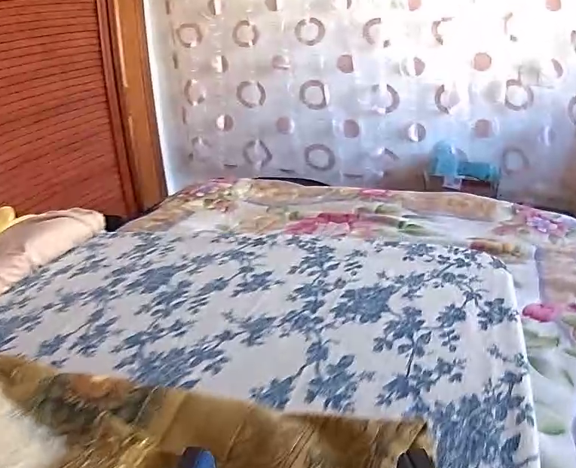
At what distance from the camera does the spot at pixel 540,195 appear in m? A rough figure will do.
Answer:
1.76
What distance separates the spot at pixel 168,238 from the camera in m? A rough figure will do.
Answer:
0.53
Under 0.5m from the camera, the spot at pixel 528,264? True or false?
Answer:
false
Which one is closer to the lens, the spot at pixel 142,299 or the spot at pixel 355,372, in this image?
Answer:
spot at pixel 355,372
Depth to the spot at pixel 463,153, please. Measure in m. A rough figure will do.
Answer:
1.88
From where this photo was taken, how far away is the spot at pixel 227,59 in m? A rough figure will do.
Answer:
2.08
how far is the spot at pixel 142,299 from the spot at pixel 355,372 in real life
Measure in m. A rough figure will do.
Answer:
0.21
